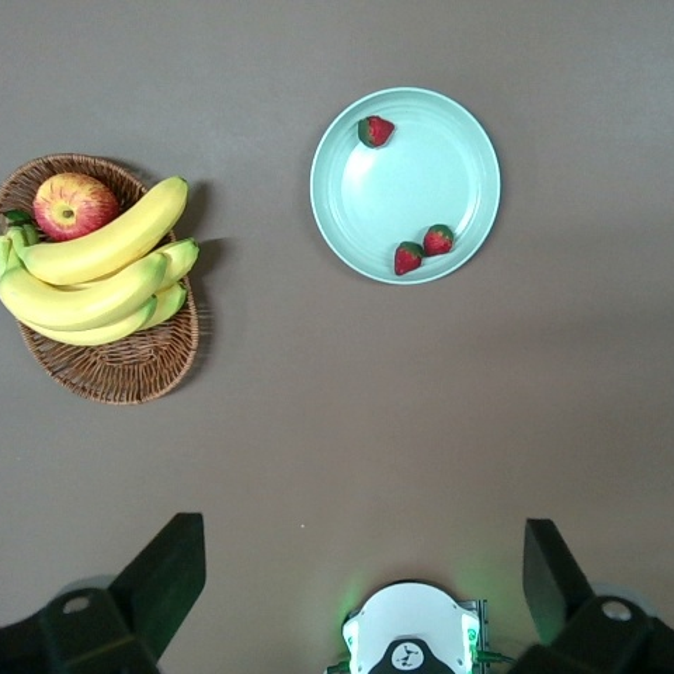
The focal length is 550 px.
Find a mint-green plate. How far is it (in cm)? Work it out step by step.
Location: (377, 197)
Edges: (405, 87), (405, 284)
Apparent span = 284 - 87 = 197 px
Physical span ~ 20.0 cm
Distance from the camera = focal length * physical span / apparent span = 550 * 20.0 / 197 = 55.8 cm
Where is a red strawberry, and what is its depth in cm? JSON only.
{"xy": [374, 129], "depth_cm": 54.6}
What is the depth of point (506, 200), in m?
0.594
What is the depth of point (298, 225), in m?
0.604
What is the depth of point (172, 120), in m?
0.573
